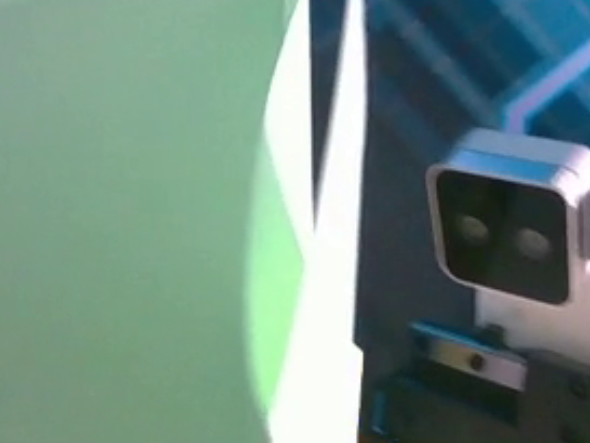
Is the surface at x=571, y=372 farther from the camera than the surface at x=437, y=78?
nope
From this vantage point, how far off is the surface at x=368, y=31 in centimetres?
66.1
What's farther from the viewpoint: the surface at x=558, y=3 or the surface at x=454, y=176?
surface at x=558, y=3
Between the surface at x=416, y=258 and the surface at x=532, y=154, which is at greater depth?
surface at x=416, y=258
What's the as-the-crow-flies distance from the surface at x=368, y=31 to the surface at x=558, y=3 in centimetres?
14.6
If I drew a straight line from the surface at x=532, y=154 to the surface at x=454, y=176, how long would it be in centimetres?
2.3
